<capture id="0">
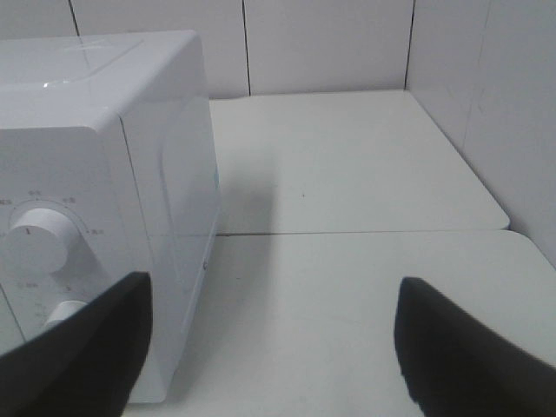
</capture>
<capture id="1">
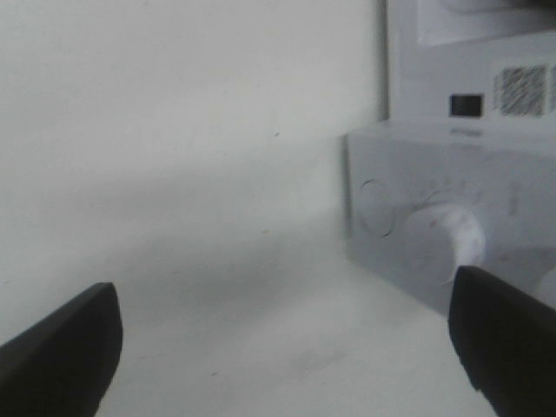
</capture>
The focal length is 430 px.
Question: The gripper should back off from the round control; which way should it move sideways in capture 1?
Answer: left

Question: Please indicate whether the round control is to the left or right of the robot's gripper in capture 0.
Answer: left

